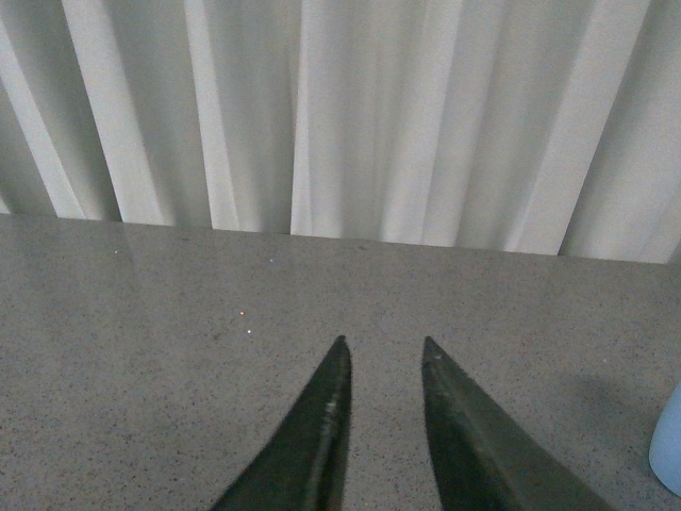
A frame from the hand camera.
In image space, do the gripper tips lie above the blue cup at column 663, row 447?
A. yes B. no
A

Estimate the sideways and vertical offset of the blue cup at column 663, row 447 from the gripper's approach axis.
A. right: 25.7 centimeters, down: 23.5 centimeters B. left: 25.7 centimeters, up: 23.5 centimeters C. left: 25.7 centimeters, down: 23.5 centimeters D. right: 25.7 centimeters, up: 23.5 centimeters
A

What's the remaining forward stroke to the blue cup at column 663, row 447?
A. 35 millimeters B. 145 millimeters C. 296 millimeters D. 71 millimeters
B

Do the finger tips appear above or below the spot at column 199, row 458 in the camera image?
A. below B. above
B

